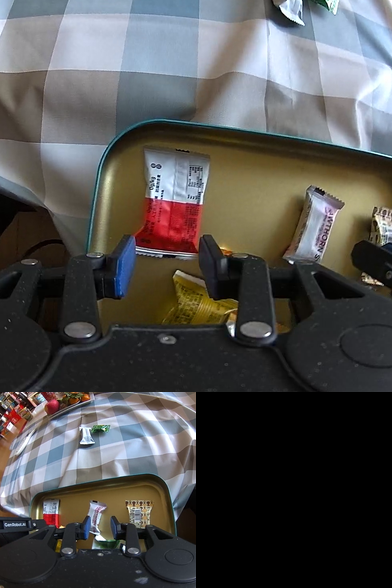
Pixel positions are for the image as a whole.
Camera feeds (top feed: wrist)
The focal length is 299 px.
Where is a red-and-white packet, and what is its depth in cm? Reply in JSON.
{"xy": [175, 207], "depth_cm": 19.9}
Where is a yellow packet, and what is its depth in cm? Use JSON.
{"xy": [195, 303], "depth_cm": 18.2}
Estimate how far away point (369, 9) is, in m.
0.266
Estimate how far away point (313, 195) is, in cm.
21.0
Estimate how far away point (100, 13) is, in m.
0.241
